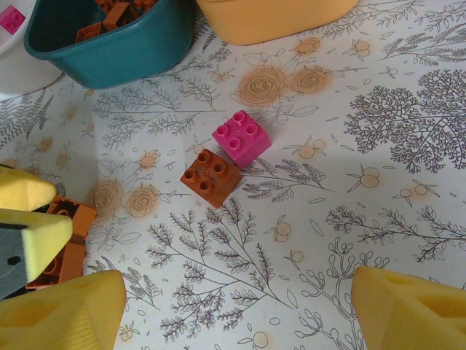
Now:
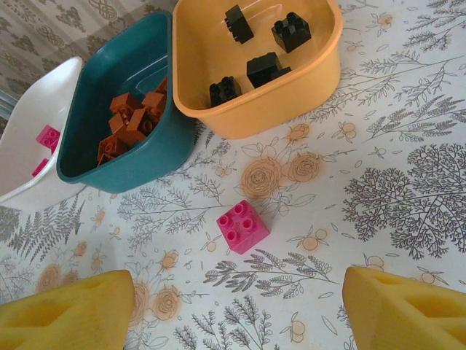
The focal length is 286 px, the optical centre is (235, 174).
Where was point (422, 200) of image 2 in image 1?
[427, 120]
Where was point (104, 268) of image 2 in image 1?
[72, 165]
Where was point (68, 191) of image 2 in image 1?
[34, 80]
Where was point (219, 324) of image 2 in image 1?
[199, 223]
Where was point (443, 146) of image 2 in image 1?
[457, 72]
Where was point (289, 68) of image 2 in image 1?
out of view
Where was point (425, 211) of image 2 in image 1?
[428, 130]
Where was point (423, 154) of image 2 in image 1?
[435, 77]
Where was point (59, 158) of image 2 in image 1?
[28, 28]
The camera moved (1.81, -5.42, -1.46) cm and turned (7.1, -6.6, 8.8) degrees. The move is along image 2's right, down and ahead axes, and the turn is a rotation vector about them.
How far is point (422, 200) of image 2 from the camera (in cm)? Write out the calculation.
In image 1: (427, 120)
Lens distortion: small
Corrected for the turn = (427, 120) rotated by (-7.1, 6.6, -8.8) degrees = (465, 120)
Disparity in y = 120 - 200 = -80 px
Pixels from centre = 120 - 174 = -54 px
Depth = (focal length · move down - pixels from centre · move ahead) / disparity = (286 · (-5.42) - (-54) · (-1.46)) / (-80) = (-1550.12 - 78.84) / (-80) = -1628.96 / (-80) = 20.4 cm
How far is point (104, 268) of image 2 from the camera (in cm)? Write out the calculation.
In image 1: (72, 165)
Lens distortion: small
Corrected for the turn = (72, 165) rotated by (-7.1, 6.6, -8.8) degrees = (115, 221)
Disparity in y = 221 - 268 = -47 px
Pixels from centre = 221 - 174 = 47 px
Depth = (focal length · move down - pixels from centre · move ahead) / disparity = (286 · (-5.42) - 47 · (-1.46)) / (-47) = (-1550.12 - (-68.62)) / (-47) = -1481.5 / (-47) = 31.5 cm
